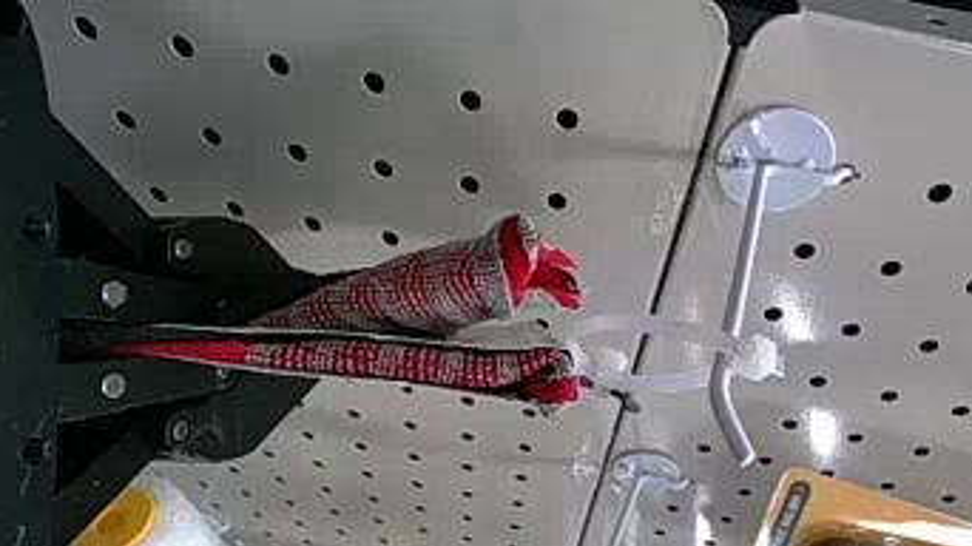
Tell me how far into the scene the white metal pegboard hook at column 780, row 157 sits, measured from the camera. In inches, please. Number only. 7.0
